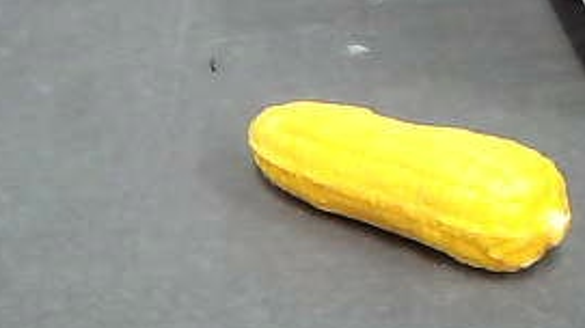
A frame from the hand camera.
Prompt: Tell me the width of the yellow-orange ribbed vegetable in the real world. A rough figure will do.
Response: I'd put it at 4 centimeters.

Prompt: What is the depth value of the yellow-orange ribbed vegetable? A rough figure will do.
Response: About 33 centimeters.

